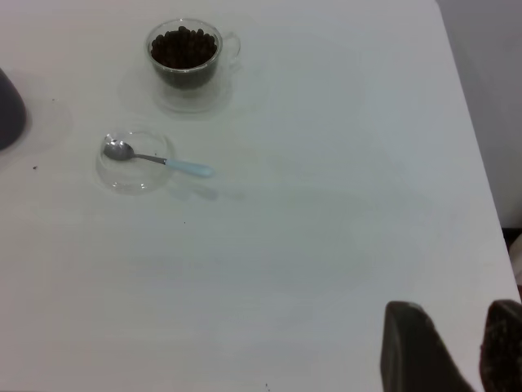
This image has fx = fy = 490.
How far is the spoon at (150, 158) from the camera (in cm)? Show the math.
Physical size ~ 12.8 cm
Endpoints: (105, 147), (213, 174)
Size in pixels = sqrt((213 - 105)**2 + (174 - 147)**2) = 111 px
Depth = focal length * physical size / size in pixels = 490 * 12.8 / 111 = 56.5 cm
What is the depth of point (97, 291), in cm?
48.5
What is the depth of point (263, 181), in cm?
55.6
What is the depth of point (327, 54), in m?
0.664
